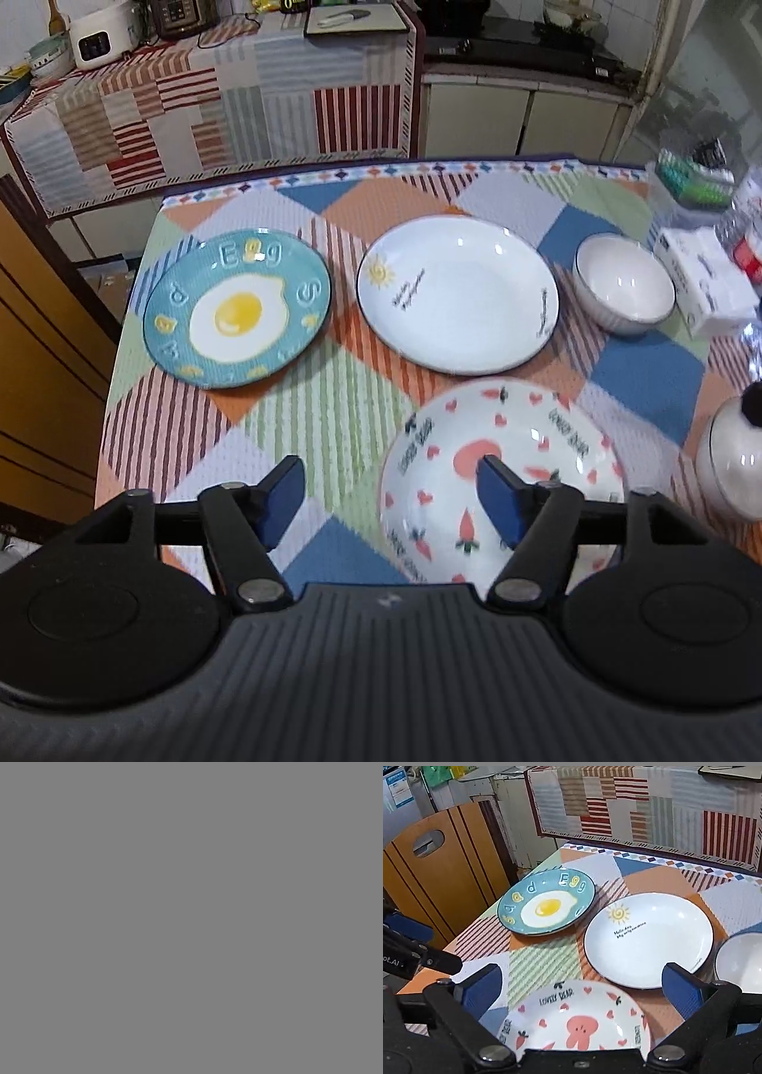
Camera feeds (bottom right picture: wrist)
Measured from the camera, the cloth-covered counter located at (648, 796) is 127.7 centimetres away.
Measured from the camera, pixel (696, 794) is 112.6 centimetres away.
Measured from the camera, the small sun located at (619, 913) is 51.2 centimetres away.
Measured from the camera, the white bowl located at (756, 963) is 35.1 centimetres away.
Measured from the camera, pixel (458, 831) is 73.5 centimetres away.
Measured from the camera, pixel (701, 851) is 129.4 centimetres away.
